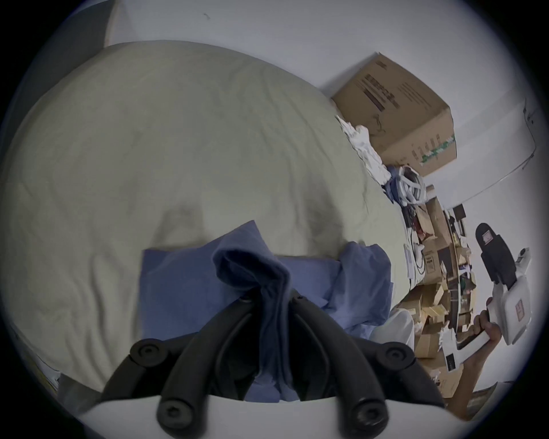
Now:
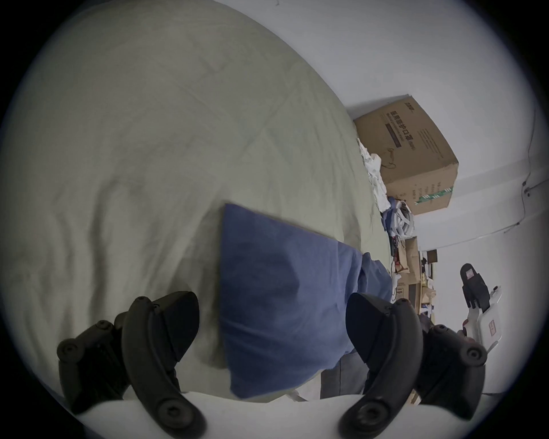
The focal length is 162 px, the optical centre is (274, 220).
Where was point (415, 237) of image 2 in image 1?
[435, 198]
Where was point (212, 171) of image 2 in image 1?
[149, 224]
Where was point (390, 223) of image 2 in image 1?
[397, 194]
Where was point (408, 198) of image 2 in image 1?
[410, 161]
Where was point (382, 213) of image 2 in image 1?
[384, 186]
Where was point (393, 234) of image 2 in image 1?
[404, 203]
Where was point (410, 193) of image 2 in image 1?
[410, 155]
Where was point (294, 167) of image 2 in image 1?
[229, 187]
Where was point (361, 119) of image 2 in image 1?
[339, 93]
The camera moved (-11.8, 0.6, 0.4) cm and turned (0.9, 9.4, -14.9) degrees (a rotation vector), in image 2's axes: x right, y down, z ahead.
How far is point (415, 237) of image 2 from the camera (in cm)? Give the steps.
In image 1: (435, 198)
Lens distortion: too large to triangulate
Estimated depth ≈ 131.2 cm
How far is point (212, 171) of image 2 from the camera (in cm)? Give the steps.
In image 1: (149, 224)
Lens distortion: too large to triangulate
Estimated depth ≈ 12.9 cm
